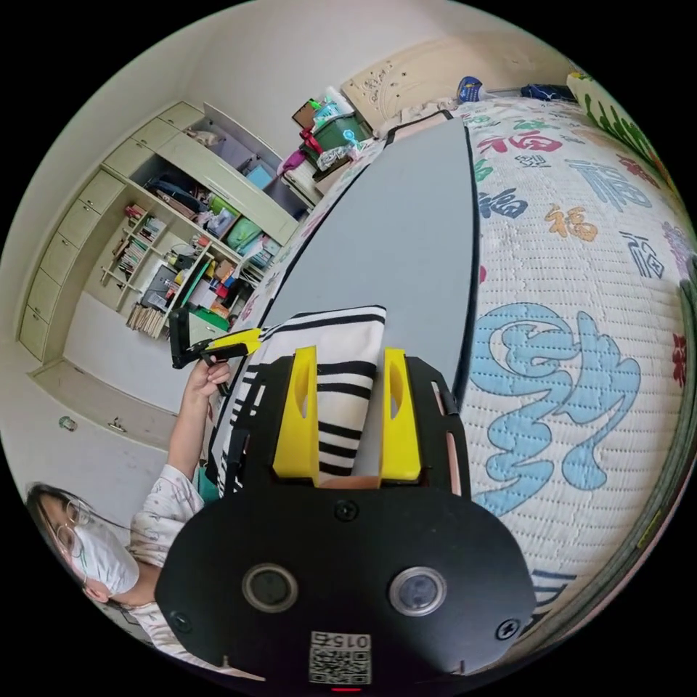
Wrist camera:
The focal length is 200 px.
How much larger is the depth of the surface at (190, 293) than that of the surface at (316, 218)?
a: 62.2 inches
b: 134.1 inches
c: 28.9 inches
a
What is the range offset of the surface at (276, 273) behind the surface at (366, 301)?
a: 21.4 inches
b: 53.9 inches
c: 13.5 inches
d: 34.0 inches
a
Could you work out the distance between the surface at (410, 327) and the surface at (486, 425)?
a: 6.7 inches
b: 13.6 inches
a
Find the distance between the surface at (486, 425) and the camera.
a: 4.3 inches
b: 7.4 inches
b
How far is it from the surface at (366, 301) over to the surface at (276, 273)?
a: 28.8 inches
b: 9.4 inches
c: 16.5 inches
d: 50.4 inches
a
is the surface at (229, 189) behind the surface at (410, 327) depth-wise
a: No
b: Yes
b
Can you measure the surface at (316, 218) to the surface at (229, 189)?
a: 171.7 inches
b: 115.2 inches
b
